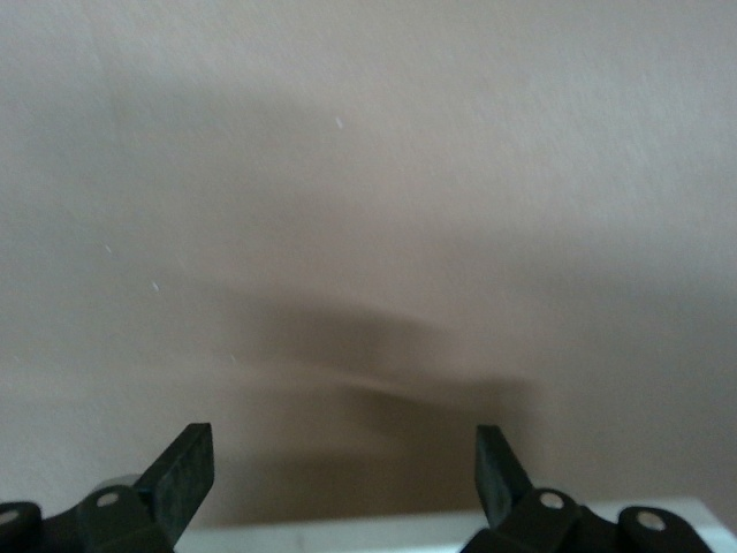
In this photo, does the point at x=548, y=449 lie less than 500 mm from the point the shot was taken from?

yes

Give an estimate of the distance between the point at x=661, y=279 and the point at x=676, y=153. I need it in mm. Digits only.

53

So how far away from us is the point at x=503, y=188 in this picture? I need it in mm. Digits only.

183

